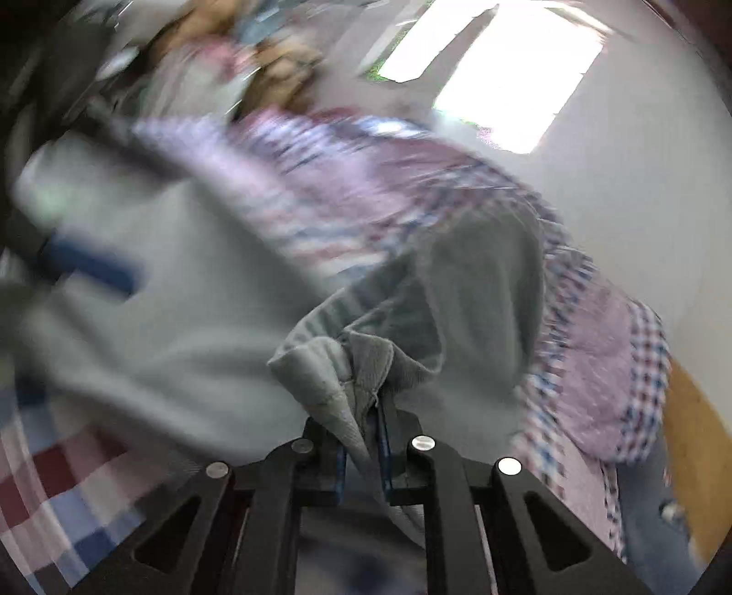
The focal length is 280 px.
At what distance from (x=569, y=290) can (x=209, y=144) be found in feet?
3.535

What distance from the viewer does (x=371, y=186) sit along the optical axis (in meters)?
0.641

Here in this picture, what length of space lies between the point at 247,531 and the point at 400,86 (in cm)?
157.6

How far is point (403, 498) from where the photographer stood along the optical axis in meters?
0.066

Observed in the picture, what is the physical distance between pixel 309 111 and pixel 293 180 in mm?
1093

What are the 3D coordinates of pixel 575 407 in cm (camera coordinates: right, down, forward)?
(47.9, 20.0, 47.4)

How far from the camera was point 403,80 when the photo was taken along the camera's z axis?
40.97 inches

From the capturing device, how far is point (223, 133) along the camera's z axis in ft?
2.192

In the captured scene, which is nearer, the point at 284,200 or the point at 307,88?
the point at 284,200

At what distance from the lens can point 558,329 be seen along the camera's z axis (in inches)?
24.37

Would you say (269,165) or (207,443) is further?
(269,165)

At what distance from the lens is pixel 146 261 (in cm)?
16.9

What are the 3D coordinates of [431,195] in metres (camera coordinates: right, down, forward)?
(0.184, -0.321, 0.675)

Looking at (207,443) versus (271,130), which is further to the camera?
(271,130)

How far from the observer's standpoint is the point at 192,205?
0.238m

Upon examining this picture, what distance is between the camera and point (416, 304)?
137 mm

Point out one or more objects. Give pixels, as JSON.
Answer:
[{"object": "garment", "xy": [339, 366]}, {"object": "bright window", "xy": [494, 73]}]

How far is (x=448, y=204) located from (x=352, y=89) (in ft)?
3.500
